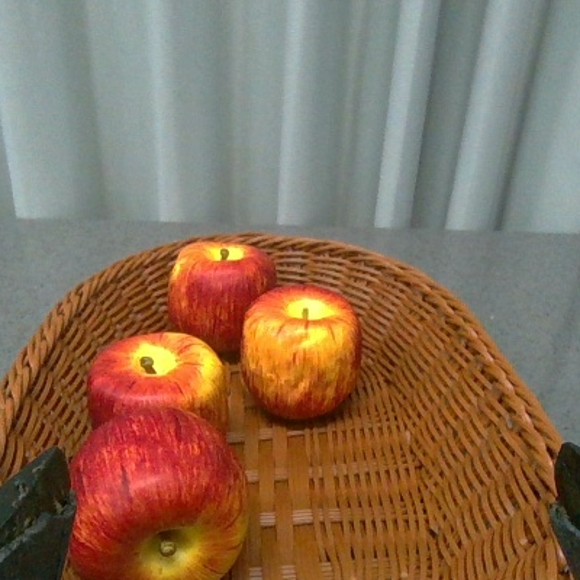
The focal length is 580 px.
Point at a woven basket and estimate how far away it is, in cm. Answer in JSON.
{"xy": [402, 551], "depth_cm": 25.3}
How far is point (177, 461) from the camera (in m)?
0.200
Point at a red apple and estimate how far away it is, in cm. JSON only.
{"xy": [144, 370], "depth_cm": 26.8}
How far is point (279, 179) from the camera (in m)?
0.640
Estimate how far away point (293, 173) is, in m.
0.628
